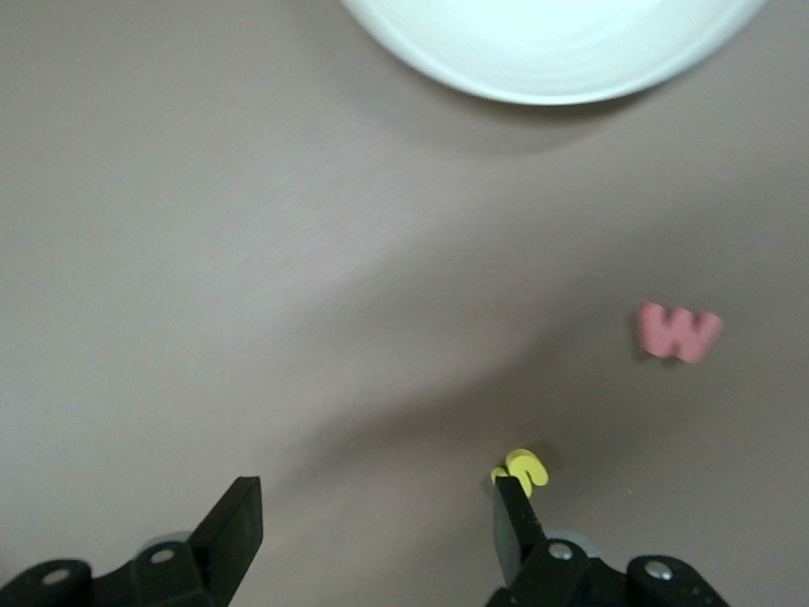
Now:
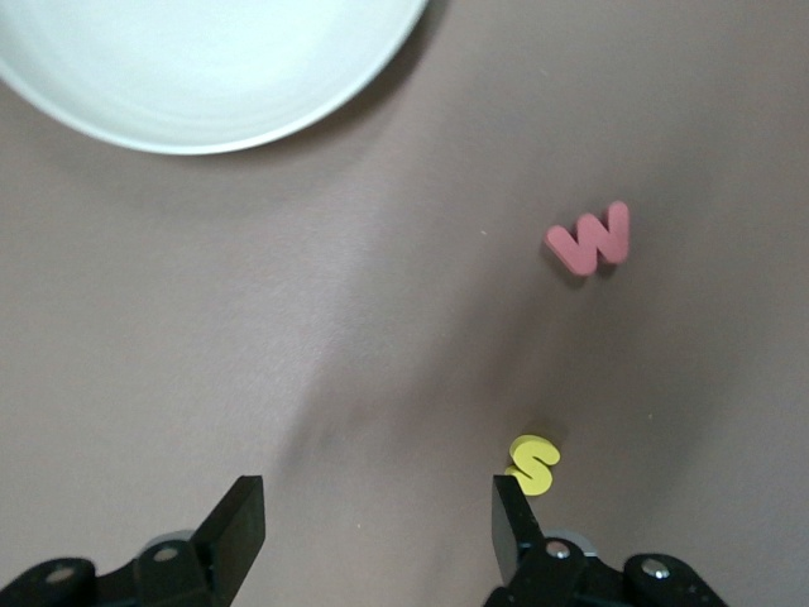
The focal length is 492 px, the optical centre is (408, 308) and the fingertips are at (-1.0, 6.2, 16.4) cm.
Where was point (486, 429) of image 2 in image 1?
[496, 432]
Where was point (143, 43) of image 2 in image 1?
out of view
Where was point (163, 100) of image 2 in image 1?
out of view
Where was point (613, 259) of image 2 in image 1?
[684, 358]
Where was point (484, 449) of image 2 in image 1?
[486, 452]
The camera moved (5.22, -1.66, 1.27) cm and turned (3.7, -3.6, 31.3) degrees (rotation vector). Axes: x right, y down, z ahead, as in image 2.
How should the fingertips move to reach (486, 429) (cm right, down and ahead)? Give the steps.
Same point in image 1: (496, 432)
Lens distortion: small
Without the rotation = (496, 432) rotated by (-3.7, 3.6, -31.3) degrees = (591, 392)
Disparity in x = 591 - 486 = 105 px
Pixels from centre = 591 - 408 = 183 px
Depth = (focal length · move right - pixels from centre · move ahead) / disparity = (492 · 5.22 - 183 · 1.27) / 105 = (2568.24 - 232.41) / 105 = 2335.83 / 105 = 22.2 cm
Right of the camera = (x - centre x) · depth / focal length = (486 - 408) · 22.2 / 492 = 3.5 cm
Down from the camera = (y - centre y) · depth / focal length = (429 - 308) · 22.2 / 492 = 5.5 cm
From the fingertips = (right, down, depth) - fingertips = (3.5, 5.5, 22.2) - (-1.0, 6.2, 16.4) = (4.5, -0.7, 5.8) cm
Between the fingers? no
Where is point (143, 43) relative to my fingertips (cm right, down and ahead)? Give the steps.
Same point in image 1: out of view, so can't triangulate
Depth by eye ≈ 20.6 cm
Right of the camera ≈ -11.3 cm
Down from the camera ≈ -11.3 cm
From the fingertips = (right, down, depth) - fingertips = (-11.3, -11.3, 20.6) - (-1.0, 6.2, 16.4) = (-10.3, -17.5, 4.2) cm
Between the fingers? no
